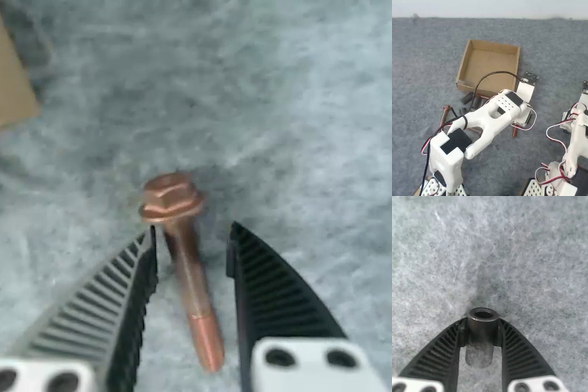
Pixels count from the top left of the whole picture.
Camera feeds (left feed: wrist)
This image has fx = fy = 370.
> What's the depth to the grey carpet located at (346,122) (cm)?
approximately 12.4 cm
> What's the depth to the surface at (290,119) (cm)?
approximately 12.3 cm
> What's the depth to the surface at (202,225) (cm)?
approximately 13.3 cm
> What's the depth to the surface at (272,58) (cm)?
approximately 11.6 cm
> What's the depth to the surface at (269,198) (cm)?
approximately 13.1 cm
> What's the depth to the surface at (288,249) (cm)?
approximately 13.8 cm
